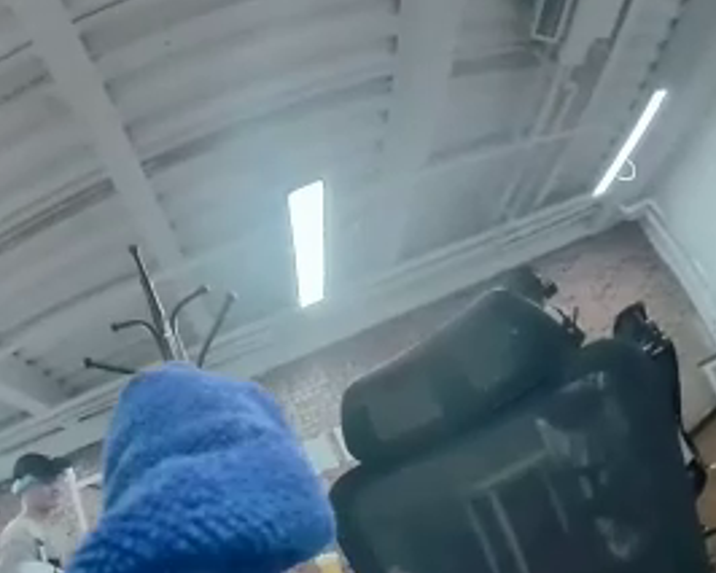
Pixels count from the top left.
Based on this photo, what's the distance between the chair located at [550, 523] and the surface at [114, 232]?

Approx. 2.35 m.

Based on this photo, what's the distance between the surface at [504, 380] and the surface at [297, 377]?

Approx. 2.93 m.

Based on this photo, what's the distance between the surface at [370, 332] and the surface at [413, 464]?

Approx. 3.04 m.

